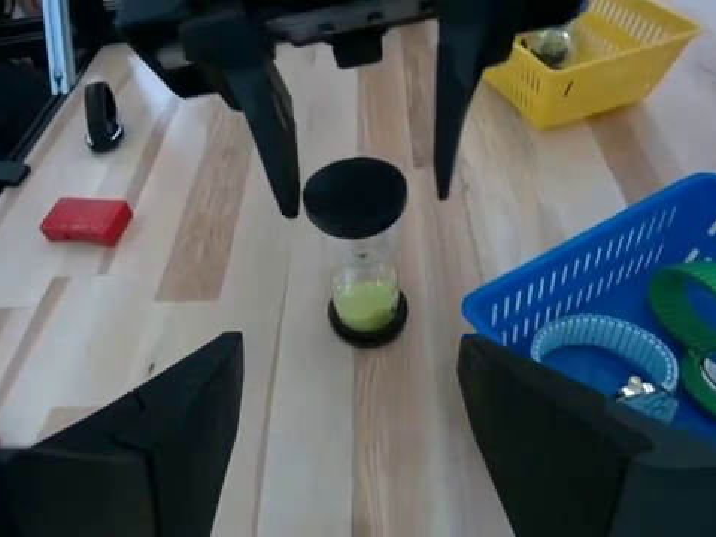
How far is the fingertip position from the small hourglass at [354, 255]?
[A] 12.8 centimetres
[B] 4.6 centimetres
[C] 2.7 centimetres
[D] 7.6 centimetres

[A] 12.8 centimetres

